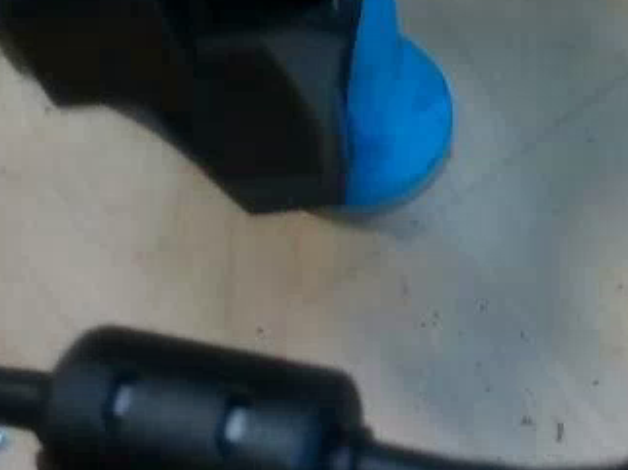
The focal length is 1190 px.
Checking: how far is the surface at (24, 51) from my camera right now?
16.2 cm.
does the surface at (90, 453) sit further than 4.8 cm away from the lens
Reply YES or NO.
YES.
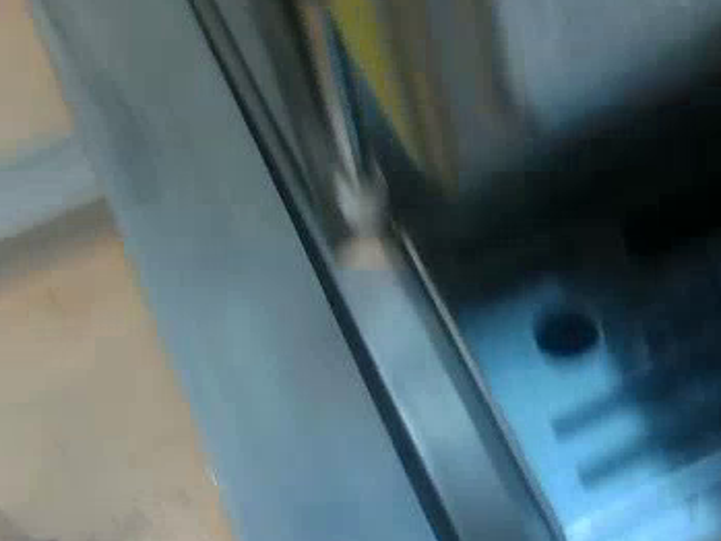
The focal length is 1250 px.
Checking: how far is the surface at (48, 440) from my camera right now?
43.3 cm.
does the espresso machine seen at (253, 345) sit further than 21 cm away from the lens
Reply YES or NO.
YES.
